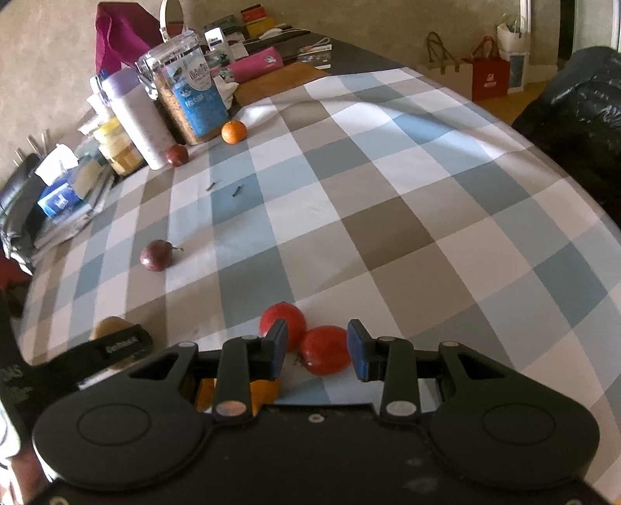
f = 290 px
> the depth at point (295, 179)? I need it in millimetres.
Estimated at 314 millimetres.
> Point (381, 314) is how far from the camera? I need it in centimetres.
Somewhere near 20.5 centimetres.
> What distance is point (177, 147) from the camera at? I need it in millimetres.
Somewhere near 386 millimetres.
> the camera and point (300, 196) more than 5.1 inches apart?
yes
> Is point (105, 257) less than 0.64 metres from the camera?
yes
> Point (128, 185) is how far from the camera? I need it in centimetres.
It's 43.0 centimetres away.
